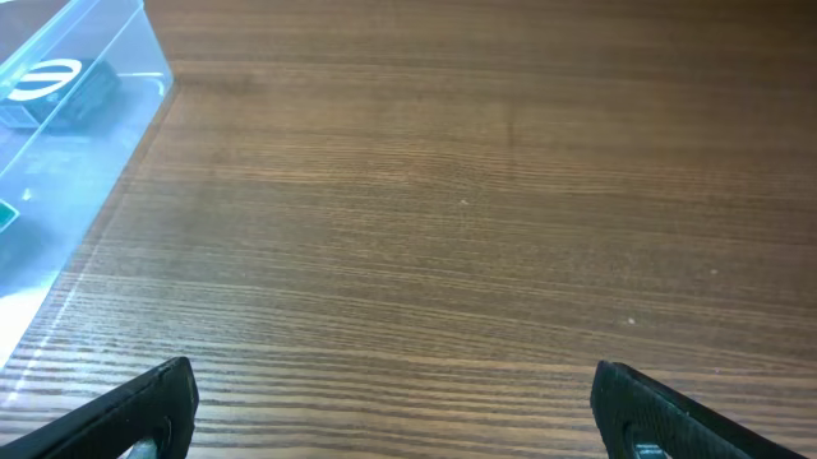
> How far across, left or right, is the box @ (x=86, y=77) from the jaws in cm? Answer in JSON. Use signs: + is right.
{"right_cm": -19.8}
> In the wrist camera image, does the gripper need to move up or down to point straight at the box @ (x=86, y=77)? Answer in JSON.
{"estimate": "up"}
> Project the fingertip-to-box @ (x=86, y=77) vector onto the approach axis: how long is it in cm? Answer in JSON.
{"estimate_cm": 19.6}
